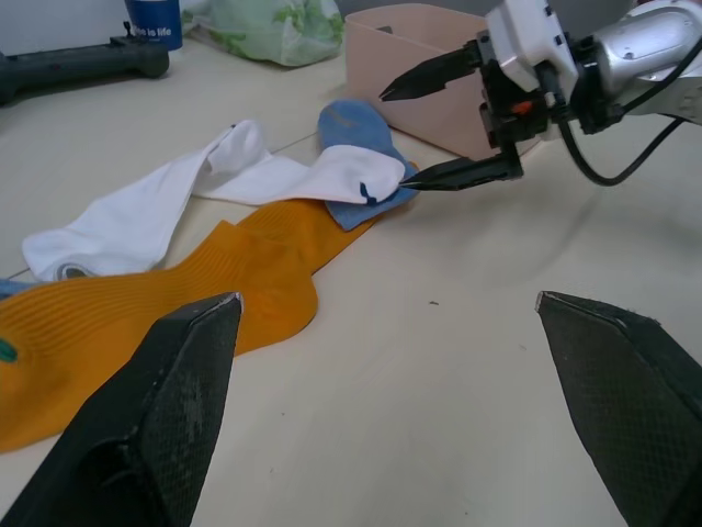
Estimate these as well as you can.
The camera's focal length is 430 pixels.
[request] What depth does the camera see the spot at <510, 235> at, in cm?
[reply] Approx. 35.5 cm.
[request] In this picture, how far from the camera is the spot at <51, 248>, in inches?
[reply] Approx. 12.1 in.
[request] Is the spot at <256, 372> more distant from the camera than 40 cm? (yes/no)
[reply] No.
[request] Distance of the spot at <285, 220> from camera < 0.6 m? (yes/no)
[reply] Yes.
